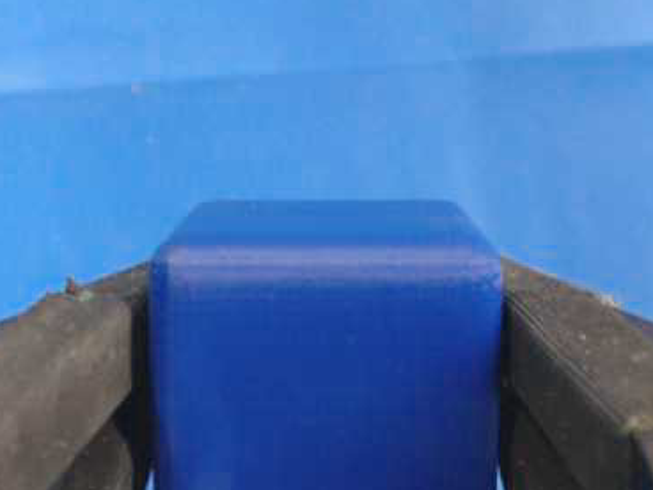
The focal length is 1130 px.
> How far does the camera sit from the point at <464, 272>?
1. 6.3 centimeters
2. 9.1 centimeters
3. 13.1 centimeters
3. 13.1 centimeters
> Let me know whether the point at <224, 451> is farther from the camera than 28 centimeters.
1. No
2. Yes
1. No
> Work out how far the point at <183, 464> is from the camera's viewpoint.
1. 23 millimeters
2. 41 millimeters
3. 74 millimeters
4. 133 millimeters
4. 133 millimeters
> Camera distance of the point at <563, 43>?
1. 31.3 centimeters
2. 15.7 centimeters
1. 31.3 centimeters
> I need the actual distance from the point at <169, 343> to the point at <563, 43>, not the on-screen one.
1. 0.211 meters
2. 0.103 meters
1. 0.211 meters
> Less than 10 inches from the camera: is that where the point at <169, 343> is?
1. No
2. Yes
2. Yes
